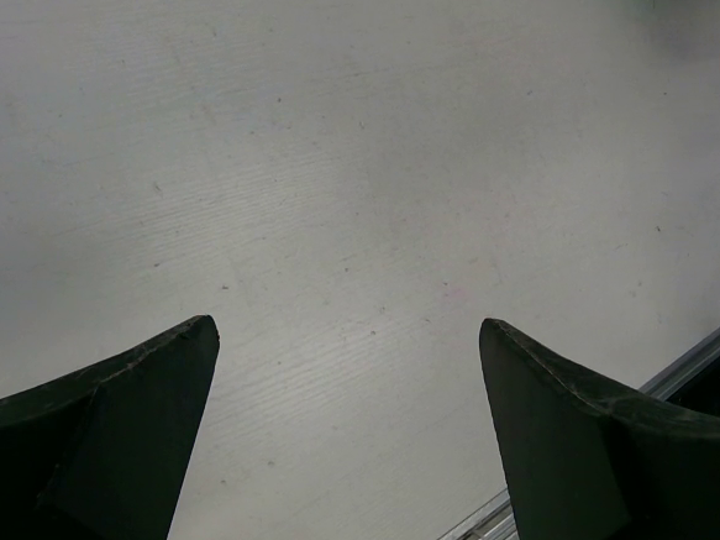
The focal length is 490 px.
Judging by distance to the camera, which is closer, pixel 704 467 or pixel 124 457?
pixel 704 467

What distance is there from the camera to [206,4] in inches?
13.62

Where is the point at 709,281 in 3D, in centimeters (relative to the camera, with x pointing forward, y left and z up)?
(59.9, -43.9, -1.4)

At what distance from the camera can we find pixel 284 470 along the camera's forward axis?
35.3 cm

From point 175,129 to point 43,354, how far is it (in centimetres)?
16.6

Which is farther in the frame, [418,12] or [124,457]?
[418,12]

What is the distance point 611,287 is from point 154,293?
453mm

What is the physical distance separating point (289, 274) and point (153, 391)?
256 mm

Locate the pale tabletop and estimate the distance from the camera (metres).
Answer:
(373, 160), 0.398 metres

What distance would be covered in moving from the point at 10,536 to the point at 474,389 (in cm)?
40.0

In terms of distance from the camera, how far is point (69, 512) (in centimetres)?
7.8

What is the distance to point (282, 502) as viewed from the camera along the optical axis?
0.350 metres

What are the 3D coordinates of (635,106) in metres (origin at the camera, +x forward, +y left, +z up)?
(0.552, -0.317, 0.187)

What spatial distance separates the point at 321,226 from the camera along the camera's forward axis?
1.232ft

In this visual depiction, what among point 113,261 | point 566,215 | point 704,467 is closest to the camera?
point 704,467

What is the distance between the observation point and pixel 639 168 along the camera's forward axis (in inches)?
21.59

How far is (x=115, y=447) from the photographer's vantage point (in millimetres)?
91

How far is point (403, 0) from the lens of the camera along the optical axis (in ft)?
1.376
